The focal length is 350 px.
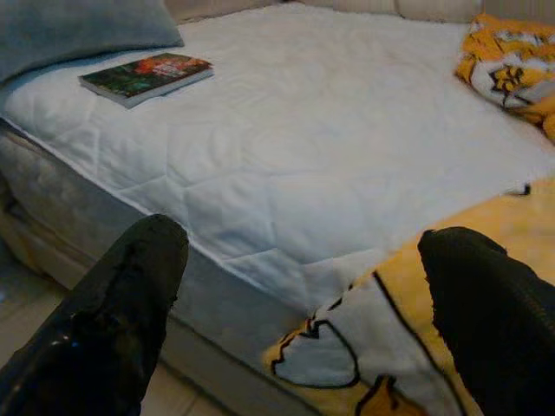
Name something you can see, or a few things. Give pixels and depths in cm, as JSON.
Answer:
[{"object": "blanket", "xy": [406, 303], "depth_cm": 31.9}]

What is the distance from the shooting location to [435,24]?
1.11 m

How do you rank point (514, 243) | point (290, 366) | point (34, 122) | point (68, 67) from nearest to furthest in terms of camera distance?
point (514, 243) → point (290, 366) → point (34, 122) → point (68, 67)

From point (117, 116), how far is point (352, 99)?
0.38 m

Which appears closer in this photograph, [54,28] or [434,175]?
[434,175]

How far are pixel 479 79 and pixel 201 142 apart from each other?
51.5 centimetres

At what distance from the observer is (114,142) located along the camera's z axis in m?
0.50

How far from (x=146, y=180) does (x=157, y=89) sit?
0.21 metres

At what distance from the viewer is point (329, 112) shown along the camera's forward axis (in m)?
0.56

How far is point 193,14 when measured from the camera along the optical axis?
3.365ft

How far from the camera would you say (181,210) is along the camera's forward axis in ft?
1.42

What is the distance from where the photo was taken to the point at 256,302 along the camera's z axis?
16.11 inches

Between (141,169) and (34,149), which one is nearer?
(141,169)

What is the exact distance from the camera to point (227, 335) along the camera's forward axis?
0.49 meters

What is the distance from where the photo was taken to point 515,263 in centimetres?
7.6

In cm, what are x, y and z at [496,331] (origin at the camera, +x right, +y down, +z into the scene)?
(4.4, 2.5, 7.0)

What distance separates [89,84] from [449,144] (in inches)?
22.88

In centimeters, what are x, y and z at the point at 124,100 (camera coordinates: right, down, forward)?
(-24.1, -16.6, 55.8)
